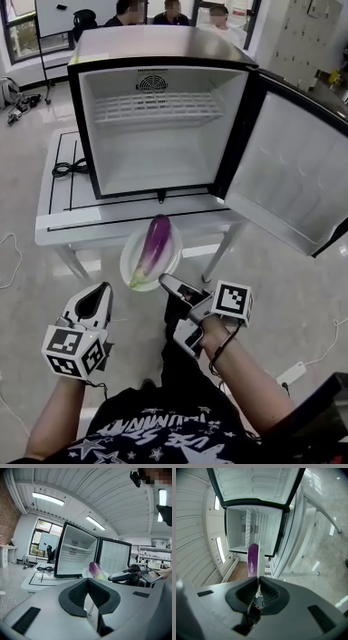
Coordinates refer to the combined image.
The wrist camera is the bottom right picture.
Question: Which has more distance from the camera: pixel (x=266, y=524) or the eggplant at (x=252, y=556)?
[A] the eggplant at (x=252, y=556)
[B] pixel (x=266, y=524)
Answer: [B]

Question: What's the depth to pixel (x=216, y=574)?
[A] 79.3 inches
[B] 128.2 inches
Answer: [A]

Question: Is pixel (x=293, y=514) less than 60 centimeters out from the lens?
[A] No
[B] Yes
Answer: [B]

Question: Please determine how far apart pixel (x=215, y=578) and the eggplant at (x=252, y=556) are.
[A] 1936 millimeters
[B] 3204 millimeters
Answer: [B]

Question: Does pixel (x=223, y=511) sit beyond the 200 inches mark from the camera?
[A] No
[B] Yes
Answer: [A]

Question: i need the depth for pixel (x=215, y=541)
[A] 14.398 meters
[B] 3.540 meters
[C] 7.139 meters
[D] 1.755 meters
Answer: [D]

